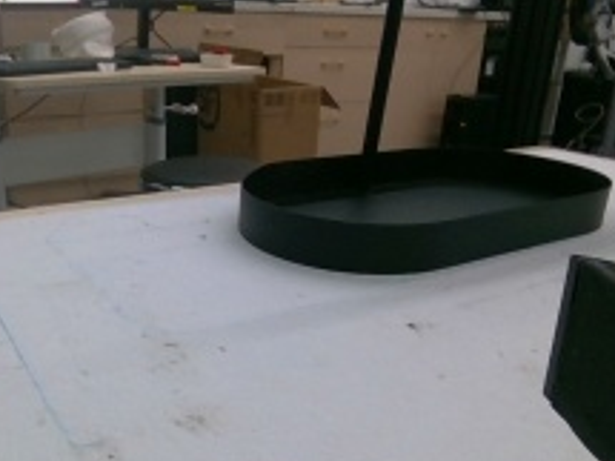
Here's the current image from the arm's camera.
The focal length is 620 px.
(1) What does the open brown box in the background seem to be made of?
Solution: Cardboard
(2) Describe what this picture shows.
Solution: A black, oval-shaped tray with a low rim sits on a smudged white tabletop, with a cardboard box, a stool and light wooden cabinets in the background.
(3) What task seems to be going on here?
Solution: A robot or hand-held gripper seems to be working at a table, perhaps about to handle or place something in a black tray.
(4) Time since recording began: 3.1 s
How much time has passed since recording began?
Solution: 3.1 seconds have passed since recording began.
(5) So is the tray at <424, 204> further from the camera than 900 mm, would you say? (Y/N)
Solution: N.
(6) what is distance of the spot at pixel <464, 55> to the camera
I need it in millimetres.
Solution: About 3096 mm.
